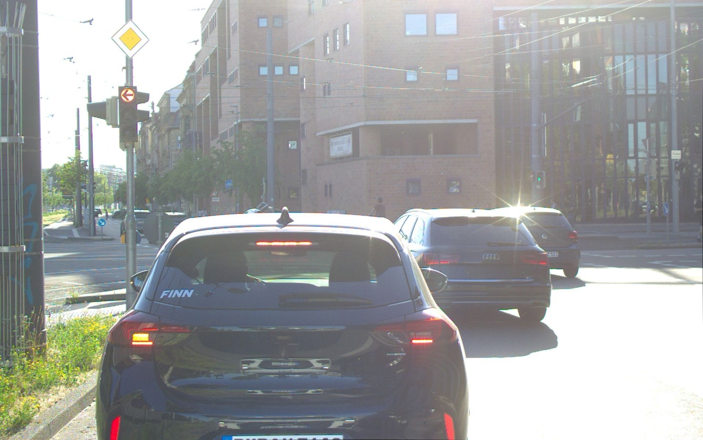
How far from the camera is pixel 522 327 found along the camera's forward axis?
15.3 m

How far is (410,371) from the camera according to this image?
536 cm

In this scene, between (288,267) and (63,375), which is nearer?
(288,267)

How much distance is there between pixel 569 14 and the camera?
75493 millimetres

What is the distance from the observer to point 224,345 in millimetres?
5384

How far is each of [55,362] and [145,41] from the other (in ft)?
27.3

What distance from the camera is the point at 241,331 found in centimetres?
533

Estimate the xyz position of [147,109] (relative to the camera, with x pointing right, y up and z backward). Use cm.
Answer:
(-287, 150, -1782)

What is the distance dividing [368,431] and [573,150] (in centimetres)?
6913

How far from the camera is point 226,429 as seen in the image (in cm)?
526

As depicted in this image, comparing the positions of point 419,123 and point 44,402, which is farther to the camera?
point 419,123

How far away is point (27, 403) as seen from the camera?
322 inches

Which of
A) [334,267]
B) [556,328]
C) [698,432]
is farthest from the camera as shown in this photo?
[556,328]

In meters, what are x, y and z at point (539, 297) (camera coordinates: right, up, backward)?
(2.22, -0.95, -14.59)

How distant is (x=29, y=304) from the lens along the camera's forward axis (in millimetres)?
10537

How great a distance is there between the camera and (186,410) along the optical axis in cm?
537

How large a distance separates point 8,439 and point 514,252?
8.20 m

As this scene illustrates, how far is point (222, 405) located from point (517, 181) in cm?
7043

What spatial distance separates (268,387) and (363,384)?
0.40 m

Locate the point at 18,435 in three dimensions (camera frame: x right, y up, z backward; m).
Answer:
(-2.03, -1.34, -7.70)

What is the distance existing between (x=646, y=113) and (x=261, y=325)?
6864cm

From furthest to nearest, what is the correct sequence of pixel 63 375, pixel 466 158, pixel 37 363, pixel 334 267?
pixel 466 158 > pixel 37 363 > pixel 63 375 > pixel 334 267

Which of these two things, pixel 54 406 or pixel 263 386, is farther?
pixel 54 406
